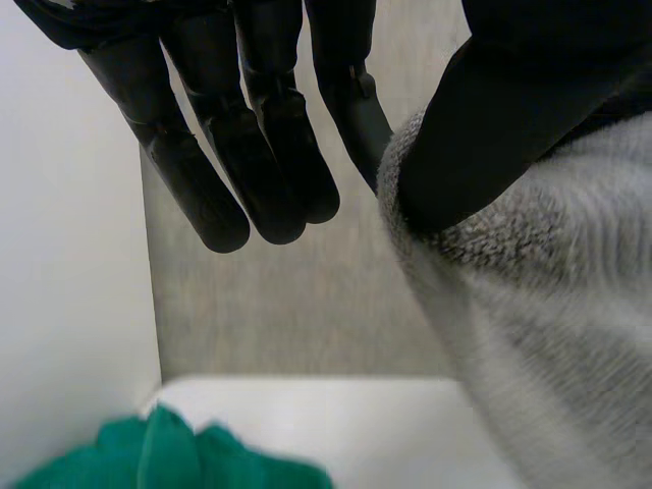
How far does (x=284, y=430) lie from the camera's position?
51.7 cm

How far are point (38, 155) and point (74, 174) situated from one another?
52 mm

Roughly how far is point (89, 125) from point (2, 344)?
264 millimetres

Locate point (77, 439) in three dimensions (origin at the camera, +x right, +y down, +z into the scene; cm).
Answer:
(-28.2, 21.7, 44.8)

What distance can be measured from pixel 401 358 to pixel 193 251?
1.163 feet

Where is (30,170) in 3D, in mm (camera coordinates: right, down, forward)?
(-298, -78, 397)

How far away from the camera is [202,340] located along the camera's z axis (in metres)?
0.625

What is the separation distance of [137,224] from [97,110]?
0.519ft

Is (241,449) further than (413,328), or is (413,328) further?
(413,328)

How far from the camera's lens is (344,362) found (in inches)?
24.31

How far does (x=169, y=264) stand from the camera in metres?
0.602

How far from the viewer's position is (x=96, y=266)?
1.604 feet

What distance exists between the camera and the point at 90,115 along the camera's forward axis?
483mm

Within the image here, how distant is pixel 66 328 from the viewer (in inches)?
17.32

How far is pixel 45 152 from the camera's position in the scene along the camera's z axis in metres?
0.416

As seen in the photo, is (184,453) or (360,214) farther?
(360,214)

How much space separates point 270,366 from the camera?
2.053ft

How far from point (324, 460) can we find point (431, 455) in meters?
0.125

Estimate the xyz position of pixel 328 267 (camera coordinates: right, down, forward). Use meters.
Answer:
(0.002, 0.029, 0.588)

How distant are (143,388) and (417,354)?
410 mm
